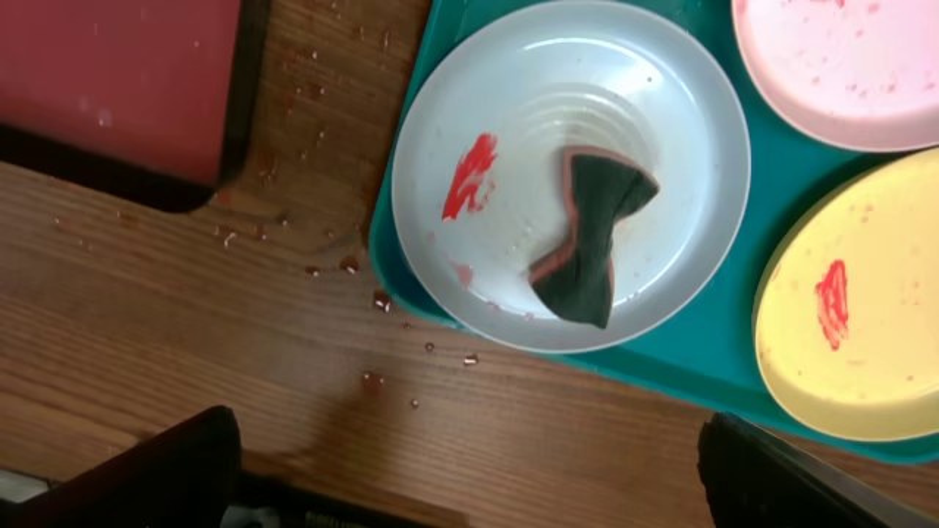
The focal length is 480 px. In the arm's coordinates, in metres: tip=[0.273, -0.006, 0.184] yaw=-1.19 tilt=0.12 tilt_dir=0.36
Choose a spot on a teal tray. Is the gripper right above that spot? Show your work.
Teal tray: at (690, 360)
Where the gripper would land: (469, 216)
Gap right in the image ≈ 0.143 m
Gap up in the image ≈ -0.094 m
Image right, in the arm's axes = (cos(yaw), sin(yaw)) = (cos(-1.19), sin(-1.19)) = (0.372, -0.928)
Image up, in the arm's axes = (-sin(yaw), cos(yaw)) = (0.928, 0.372)
Move = gap right × image right + gap up × image up = 0.143 × (0.372, -0.928) + (-0.094) × (0.928, 0.372) = (-0.034, -0.168) m
New position = tip + move = (0.273, -0.006) + (-0.034, -0.168) = (0.239, -0.174) m
Length of the move = √((-0.034)² + (-0.168)²) = 0.171 m
Lined up (within 0.02 m)? 0.171 ≥ 0.02, so no
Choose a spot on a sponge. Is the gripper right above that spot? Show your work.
Sponge: at (608, 189)
Where the gripper would land: (469, 216)
Gap right in the image ≈ 0.069 m
Gap up in the image ≈ 0.022 m
Image right, in the arm's axes = (cos(yaw), sin(yaw)) = (cos(-1.19), sin(-1.19)) = (0.372, -0.928)
Image up, in the arm's axes = (-sin(yaw), cos(yaw)) = (0.928, 0.372)
Move = gap right × image right + gap up × image up = 0.069 × (0.372, -0.928) + 0.022 × (0.928, 0.372) = (0.046, -0.056) m
New position = tip + move = (0.273, -0.006) + (0.046, -0.056) = (0.319, -0.062) m
Length of the move = √(0.046² + (-0.056)²) = 0.072 m
Lined up (within 0.02 m)? 0.072 ≥ 0.02, so no
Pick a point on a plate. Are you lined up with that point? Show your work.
Plate: at (581, 72)
Where the gripper would land: (469, 216)
Gap right in the image ≈ 0.058 m
Gap up in the image ≈ 0.077 m
Image right, in the arm's axes = (cos(yaw), sin(yaw)) = (cos(-1.19), sin(-1.19)) = (0.372, -0.928)
Image up, in the arm's axes = (-sin(yaw), cos(yaw)) = (0.928, 0.372)
Move = gap right × image right + gap up × image up = 0.058 × (0.372, -0.928) + 0.077 × (0.928, 0.372) = (0.093, -0.025) m
New position = tip + move = (0.273, -0.006) + (0.093, -0.025) = (0.366, -0.031) m
Length of the move = √(0.093² + (-0.025)²) = 0.096 m
Lined up (within 0.02 m)? 0.096 ≥ 0.02, so no
